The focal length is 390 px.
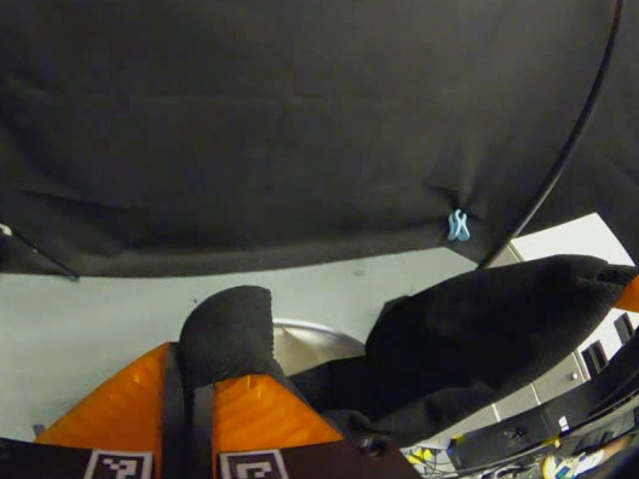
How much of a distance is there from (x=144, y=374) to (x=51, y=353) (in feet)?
3.305

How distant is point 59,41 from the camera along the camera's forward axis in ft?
1.568

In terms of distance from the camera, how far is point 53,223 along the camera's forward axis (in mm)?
869

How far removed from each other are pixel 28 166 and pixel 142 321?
1.981 ft

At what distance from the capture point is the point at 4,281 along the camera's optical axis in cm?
88.9

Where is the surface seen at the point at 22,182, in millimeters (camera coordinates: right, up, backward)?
(-696, 134, -709)

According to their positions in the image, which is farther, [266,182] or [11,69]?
[266,182]

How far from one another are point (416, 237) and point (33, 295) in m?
1.406

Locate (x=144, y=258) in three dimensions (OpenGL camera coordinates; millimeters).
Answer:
(-528, -78, -1102)

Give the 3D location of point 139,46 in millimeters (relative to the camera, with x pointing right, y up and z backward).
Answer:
(-306, 395, -558)

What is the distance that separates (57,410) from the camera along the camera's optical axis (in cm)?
73.9

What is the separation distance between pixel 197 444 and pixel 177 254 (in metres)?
1.150

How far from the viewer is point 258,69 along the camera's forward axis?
0.698m

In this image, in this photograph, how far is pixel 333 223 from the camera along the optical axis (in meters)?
1.275

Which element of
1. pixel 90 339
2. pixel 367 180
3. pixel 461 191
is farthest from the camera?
pixel 461 191

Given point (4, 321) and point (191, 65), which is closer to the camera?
point (191, 65)

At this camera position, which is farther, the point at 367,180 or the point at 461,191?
the point at 461,191

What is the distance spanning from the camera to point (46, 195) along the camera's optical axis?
2.549 feet

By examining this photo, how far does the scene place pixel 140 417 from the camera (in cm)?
9.4

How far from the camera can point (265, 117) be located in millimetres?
813

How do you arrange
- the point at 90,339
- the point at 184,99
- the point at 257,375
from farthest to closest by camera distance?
the point at 90,339, the point at 184,99, the point at 257,375

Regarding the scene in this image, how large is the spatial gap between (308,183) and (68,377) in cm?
89.0

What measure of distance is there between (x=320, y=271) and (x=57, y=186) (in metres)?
0.977
